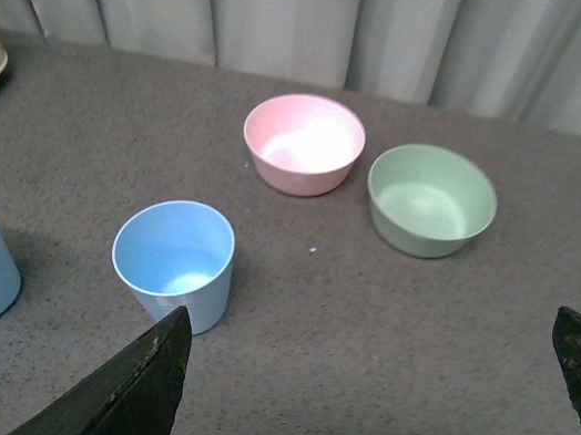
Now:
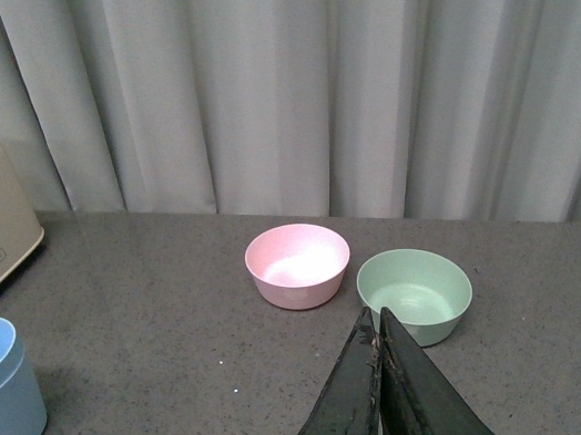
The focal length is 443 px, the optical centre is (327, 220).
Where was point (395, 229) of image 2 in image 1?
[417, 117]
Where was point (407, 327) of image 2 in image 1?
[415, 236]
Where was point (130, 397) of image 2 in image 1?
[104, 269]
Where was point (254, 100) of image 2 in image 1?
out of view
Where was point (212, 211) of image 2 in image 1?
[210, 63]
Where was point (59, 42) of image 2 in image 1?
out of view
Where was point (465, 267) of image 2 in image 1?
[486, 174]
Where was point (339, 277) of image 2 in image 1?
[349, 167]
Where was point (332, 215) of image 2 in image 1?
[347, 88]
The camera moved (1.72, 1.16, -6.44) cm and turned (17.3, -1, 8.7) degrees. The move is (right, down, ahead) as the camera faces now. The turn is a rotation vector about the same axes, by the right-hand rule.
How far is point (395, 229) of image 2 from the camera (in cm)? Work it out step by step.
In image 1: (417, 117)
Lens distortion: small
With the camera's turn undone = (417, 117) rotated by (-17.3, 1, -8.7) degrees = (416, 239)
Disparity in x = 416 - 395 = 21 px
Pixels from centre = 416 - 327 = 89 px
Depth = (focal length * move right - pixels from centre * move ahead) / disparity = (443 * 1.72 - 89 * (-6.44)) / 21 = (761.96 - (-573.16)) / 21 = 1335.12 / 21 = 63.6 cm
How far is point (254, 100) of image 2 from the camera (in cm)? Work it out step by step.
In image 1: out of view, so can't triangulate
Estimated depth: about 57.2 cm
